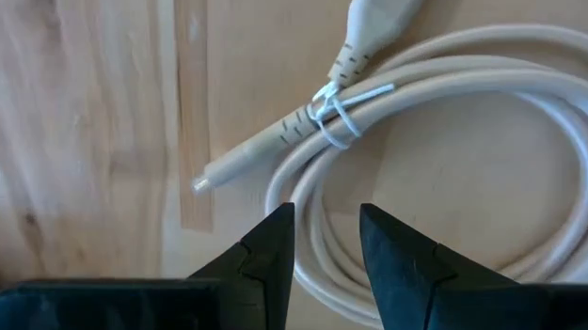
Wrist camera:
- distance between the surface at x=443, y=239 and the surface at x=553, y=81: 81 millimeters.
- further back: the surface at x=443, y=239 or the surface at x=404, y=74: The surface at x=443, y=239.
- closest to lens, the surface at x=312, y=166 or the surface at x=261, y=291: The surface at x=261, y=291.
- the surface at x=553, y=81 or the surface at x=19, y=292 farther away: The surface at x=553, y=81.
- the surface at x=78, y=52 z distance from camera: 123 millimeters.
